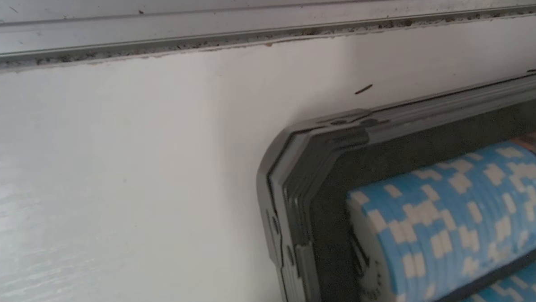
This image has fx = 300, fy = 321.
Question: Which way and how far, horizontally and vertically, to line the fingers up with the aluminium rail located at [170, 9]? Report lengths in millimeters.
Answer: Adjust 52 mm to the left and 72 mm up.

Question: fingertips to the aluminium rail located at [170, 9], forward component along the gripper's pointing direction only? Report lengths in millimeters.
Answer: About 84 mm along the axis.

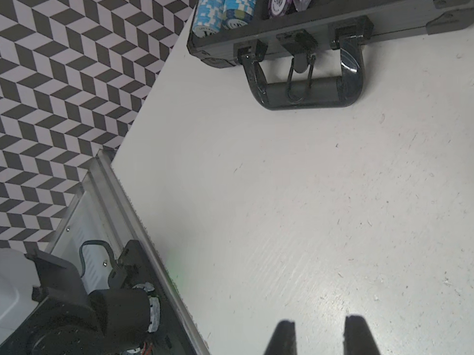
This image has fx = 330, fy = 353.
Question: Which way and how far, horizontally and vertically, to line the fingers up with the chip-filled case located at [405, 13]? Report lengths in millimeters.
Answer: Adjust 90 mm to the right and 57 mm up.

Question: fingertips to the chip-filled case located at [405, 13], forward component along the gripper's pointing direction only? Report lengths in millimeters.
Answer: About 216 mm along the axis.

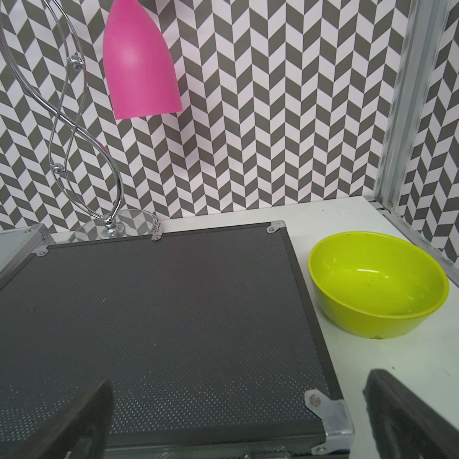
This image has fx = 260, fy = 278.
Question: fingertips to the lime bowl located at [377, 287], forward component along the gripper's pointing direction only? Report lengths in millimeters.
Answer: About 187 mm along the axis.

